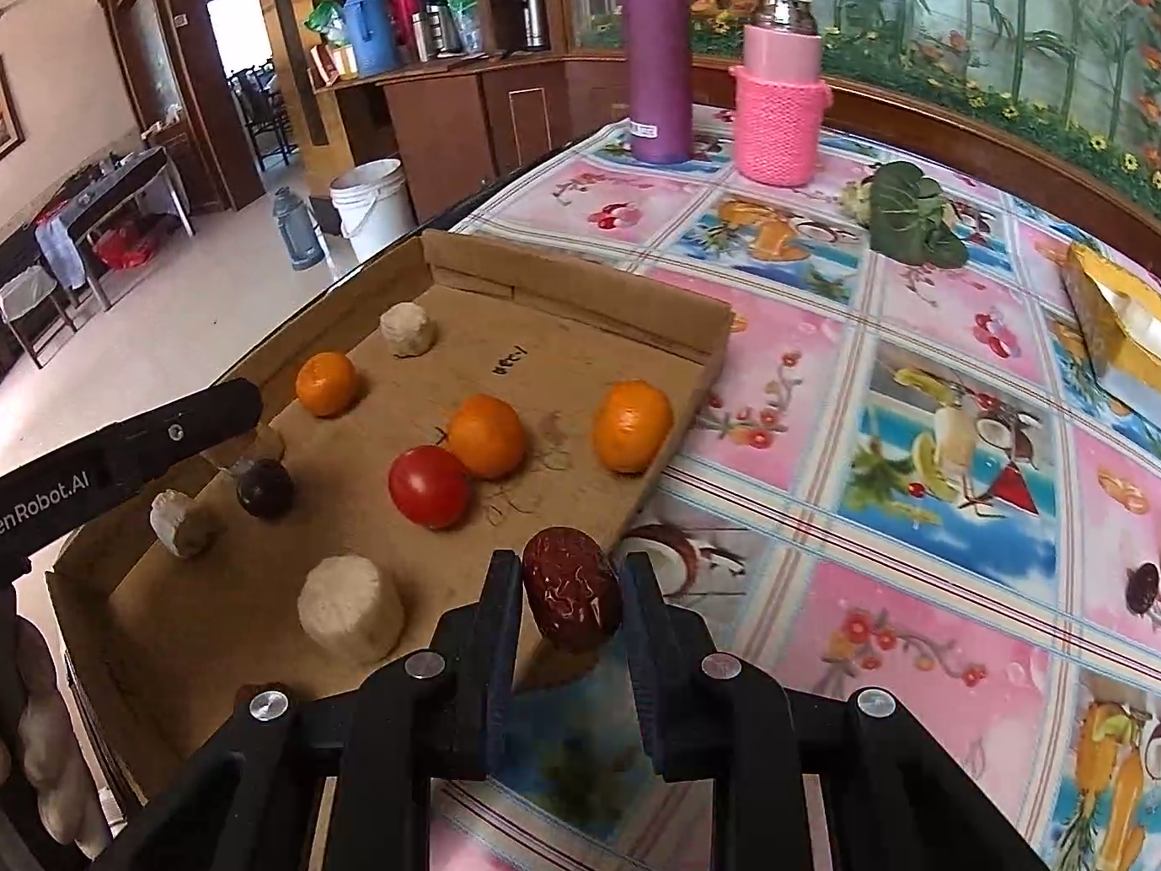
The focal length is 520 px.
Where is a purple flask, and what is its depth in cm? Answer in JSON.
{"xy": [667, 10], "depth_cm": 32.9}
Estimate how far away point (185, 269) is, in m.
2.302
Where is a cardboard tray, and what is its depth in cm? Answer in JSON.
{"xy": [162, 635], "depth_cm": 16.6}
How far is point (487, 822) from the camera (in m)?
0.126
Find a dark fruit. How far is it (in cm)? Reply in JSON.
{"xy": [265, 490], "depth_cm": 19.6}
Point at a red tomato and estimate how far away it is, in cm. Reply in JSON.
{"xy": [429, 482], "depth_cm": 18.2}
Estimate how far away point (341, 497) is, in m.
0.210
